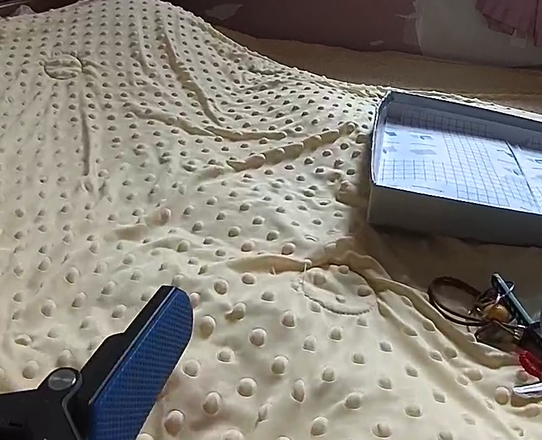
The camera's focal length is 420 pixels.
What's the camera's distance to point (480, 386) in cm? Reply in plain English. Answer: About 20.0 cm.
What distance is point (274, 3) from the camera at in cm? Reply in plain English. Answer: Around 122.5 cm.
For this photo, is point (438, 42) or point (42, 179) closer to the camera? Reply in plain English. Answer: Looks like point (42, 179).
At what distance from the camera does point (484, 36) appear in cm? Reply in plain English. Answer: About 106.9 cm.
